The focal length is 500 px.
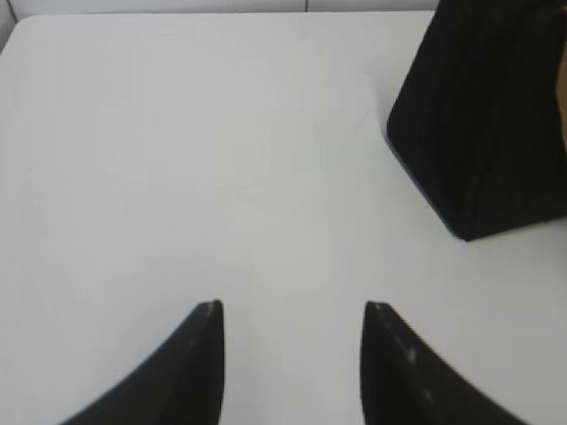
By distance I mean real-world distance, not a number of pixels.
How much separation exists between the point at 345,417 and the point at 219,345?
243 mm

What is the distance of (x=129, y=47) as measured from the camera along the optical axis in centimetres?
60.1

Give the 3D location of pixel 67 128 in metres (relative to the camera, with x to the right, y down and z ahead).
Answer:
(-0.214, -0.084, 0.500)

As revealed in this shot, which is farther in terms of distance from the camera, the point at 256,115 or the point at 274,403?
the point at 256,115

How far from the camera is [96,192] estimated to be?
44.4 cm

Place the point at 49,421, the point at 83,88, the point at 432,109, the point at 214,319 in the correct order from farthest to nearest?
the point at 83,88
the point at 432,109
the point at 49,421
the point at 214,319

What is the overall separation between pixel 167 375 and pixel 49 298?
1.082ft

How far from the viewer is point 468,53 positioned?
14.27 inches

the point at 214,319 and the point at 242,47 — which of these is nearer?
the point at 214,319

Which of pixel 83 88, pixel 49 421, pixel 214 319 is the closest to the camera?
pixel 214 319

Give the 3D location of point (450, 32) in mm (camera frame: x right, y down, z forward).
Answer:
(126, -136, 380)

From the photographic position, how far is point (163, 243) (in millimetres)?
410

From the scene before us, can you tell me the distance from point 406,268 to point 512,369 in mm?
100

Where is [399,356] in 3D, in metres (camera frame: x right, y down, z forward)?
(0.021, 0.026, 0.092)

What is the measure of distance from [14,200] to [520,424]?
1.475 ft

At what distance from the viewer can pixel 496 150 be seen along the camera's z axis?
36.3 centimetres

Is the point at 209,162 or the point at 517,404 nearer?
the point at 517,404

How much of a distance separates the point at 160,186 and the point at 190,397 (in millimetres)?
381

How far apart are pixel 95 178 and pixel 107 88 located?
0.139 metres

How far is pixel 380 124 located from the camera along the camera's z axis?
0.516 metres

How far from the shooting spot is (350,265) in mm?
401

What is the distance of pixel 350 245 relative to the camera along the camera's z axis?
41.4 cm

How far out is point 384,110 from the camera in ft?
1.743
